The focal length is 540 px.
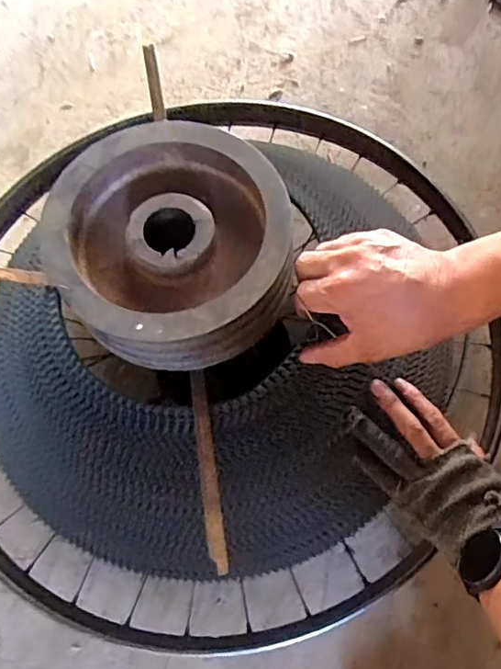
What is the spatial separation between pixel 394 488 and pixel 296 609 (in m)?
0.17

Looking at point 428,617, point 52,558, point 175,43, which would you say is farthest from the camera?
point 175,43

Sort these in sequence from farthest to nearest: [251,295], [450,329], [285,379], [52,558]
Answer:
[52,558] → [285,379] → [251,295] → [450,329]

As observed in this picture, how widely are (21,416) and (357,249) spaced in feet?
1.16

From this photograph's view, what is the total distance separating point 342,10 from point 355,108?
194 mm

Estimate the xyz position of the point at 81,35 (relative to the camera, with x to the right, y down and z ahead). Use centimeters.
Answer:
(-25.4, -45.3, 91.2)

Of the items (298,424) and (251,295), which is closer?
(251,295)

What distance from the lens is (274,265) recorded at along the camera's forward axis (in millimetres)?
419

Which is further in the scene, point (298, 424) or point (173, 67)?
point (173, 67)

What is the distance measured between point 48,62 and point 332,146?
0.46 metres

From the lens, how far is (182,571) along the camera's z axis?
49.8 cm

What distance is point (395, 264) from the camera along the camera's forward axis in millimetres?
379

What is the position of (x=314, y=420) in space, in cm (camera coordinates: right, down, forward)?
(5.7, 7.6, 46.1)

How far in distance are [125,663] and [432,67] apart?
87.6cm

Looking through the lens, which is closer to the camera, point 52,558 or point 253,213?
point 253,213

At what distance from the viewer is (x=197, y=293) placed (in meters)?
0.45

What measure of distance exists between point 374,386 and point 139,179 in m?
0.28

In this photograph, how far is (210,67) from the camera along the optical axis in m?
0.86

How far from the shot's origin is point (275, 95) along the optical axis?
2.677ft

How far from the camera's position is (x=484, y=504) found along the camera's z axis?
0.42 meters

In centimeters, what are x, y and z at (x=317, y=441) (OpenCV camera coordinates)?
(6.0, 9.5, 46.4)

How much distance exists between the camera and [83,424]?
48.2cm

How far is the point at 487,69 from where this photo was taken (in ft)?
2.66
